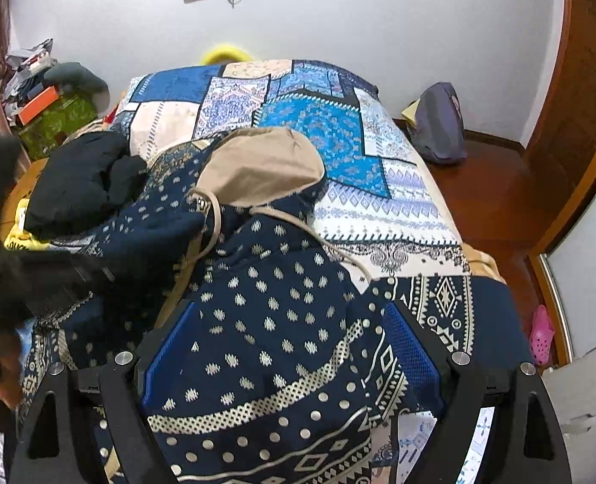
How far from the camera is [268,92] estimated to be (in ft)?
1.839

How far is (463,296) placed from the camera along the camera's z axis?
10.21 inches

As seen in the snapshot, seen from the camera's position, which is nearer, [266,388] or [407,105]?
[266,388]

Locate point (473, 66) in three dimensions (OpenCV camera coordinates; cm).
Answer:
(104.4, -101.8, 102.1)

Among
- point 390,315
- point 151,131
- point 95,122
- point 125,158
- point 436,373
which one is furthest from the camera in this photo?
point 95,122

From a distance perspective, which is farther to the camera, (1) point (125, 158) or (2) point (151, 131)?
(2) point (151, 131)

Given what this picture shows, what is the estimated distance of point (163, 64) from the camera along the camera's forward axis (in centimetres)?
109.9

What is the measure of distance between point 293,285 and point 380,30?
1.397m

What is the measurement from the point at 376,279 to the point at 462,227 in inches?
37.39

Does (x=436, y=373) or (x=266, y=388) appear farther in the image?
(x=266, y=388)

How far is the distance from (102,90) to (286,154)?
169.7cm

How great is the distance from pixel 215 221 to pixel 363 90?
1.892 ft

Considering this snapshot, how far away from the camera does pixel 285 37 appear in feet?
3.411

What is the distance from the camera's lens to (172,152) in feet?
1.382

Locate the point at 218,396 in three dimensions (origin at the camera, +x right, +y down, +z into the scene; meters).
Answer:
(-0.062, 0.123, 0.175)

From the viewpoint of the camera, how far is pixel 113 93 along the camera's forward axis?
3.868ft

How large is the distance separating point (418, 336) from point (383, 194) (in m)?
0.367

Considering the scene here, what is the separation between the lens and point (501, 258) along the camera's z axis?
0.880m

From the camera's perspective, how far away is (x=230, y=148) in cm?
32.4

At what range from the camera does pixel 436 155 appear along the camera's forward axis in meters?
1.161

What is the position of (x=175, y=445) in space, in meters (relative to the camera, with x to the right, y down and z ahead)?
(-0.085, 0.146, 0.128)

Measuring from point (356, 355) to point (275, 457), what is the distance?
114mm

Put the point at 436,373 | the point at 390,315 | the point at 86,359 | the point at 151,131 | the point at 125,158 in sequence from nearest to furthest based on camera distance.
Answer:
the point at 436,373 < the point at 390,315 < the point at 86,359 < the point at 125,158 < the point at 151,131
